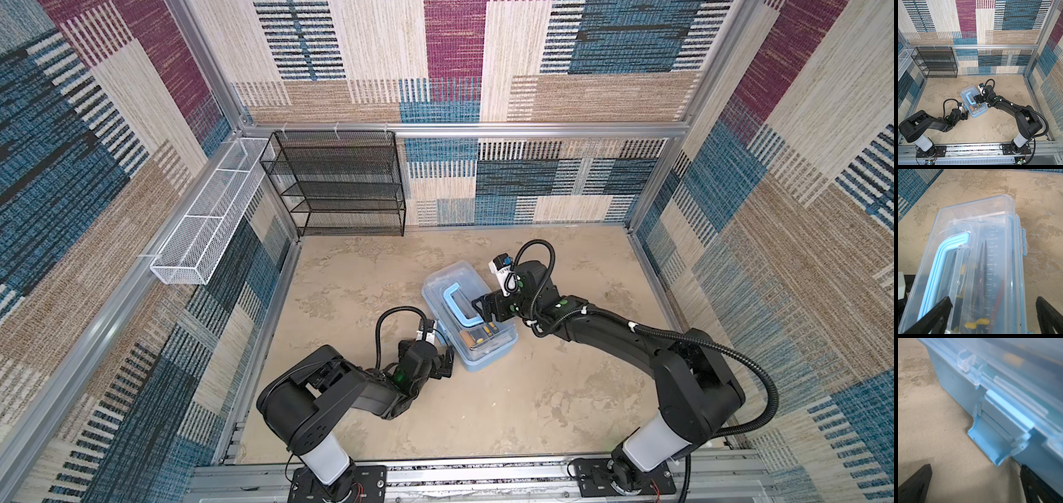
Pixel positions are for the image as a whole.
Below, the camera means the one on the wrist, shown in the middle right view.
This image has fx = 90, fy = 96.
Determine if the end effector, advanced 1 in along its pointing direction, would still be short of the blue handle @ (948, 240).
Yes.

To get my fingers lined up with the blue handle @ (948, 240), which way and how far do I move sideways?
Left by 2.6 in.

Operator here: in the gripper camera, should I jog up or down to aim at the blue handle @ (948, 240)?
Up.

